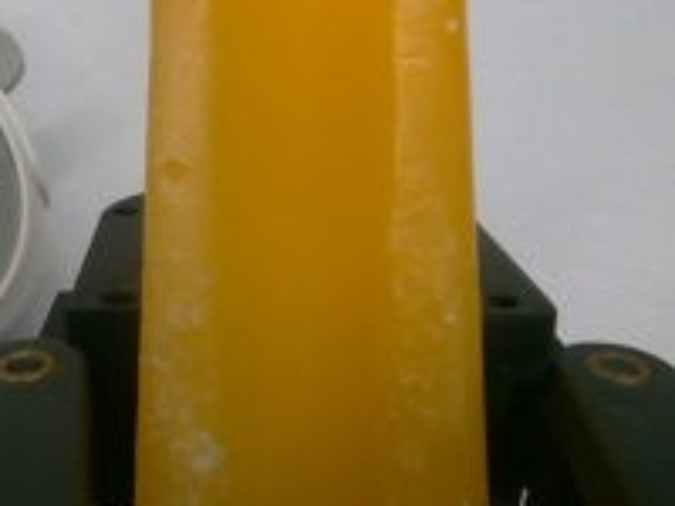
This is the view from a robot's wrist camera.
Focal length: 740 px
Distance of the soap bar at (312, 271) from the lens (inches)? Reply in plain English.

Roughly 2.9 in from the viewpoint.

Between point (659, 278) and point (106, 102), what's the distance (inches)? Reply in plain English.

Approximately 7.1 in.

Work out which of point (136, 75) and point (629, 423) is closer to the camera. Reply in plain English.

The closer one is point (629, 423).

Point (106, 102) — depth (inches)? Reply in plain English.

8.9 in, roughly.

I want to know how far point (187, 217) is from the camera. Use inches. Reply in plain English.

About 2.9 in from the camera.

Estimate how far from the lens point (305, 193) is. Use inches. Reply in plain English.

It's roughly 2.9 in from the lens.

